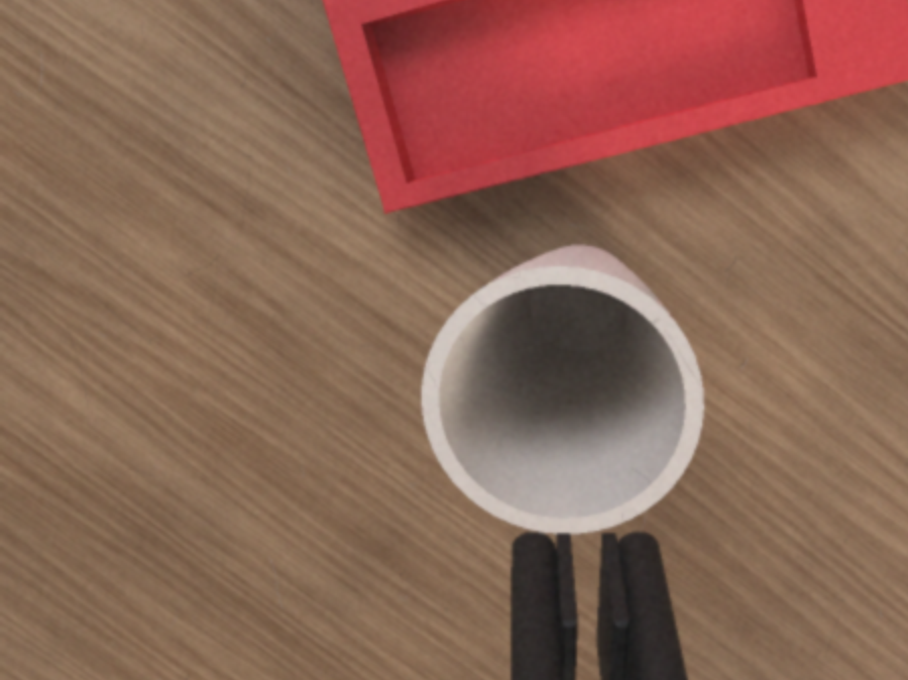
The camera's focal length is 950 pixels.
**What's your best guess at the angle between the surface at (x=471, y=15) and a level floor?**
0 deg

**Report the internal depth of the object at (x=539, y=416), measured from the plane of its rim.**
8 centimetres

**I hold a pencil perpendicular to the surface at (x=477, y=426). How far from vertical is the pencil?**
84 deg

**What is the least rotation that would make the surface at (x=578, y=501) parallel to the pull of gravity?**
5 deg

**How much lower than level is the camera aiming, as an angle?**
72 deg

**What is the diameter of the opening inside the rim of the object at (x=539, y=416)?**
5 centimetres

